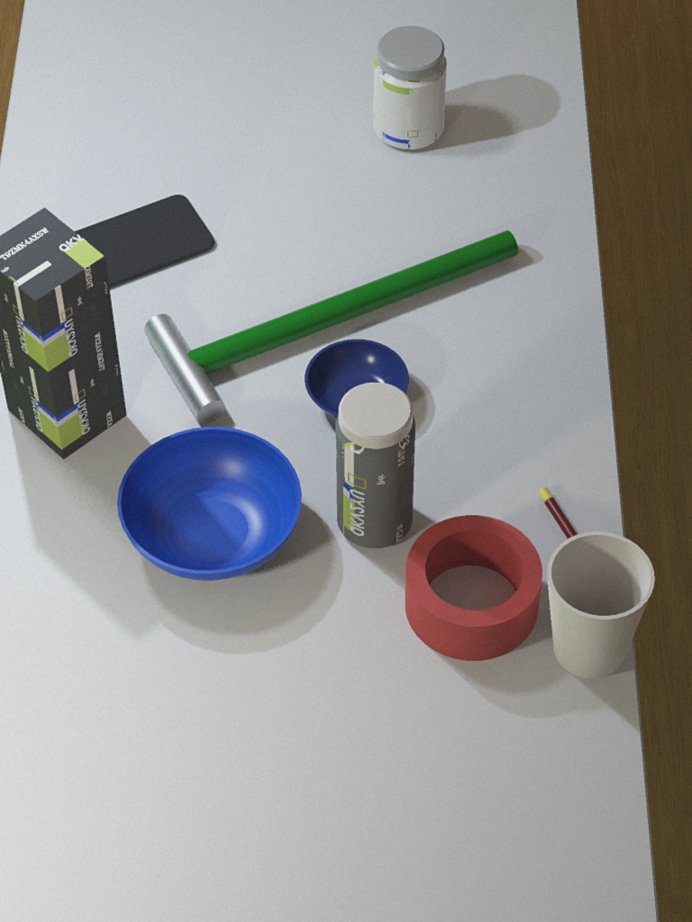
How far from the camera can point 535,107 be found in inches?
80.74

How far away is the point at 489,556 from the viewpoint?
1.705 meters

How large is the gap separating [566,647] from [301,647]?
0.207 m

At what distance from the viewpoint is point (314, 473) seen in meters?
1.779

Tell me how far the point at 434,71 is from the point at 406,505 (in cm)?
46.3

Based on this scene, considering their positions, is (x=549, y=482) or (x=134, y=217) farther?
(x=134, y=217)

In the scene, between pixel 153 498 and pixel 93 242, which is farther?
pixel 93 242

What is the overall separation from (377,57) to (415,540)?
51.3 cm

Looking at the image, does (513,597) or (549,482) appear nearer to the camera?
(513,597)

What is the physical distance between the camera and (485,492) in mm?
1766

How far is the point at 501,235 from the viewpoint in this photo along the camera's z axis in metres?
1.911

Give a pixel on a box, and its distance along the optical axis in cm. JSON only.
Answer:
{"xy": [58, 334], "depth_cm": 167.9}

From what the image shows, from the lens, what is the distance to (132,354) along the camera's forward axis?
6.104ft

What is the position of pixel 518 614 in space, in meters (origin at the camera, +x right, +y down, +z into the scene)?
(0.132, 0.117, 1.633)

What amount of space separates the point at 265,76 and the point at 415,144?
0.590 feet

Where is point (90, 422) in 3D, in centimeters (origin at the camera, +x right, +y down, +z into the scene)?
(-21.3, -3.2, 178.4)

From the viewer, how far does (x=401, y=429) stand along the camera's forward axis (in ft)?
5.321

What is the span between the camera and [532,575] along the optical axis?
1655 mm
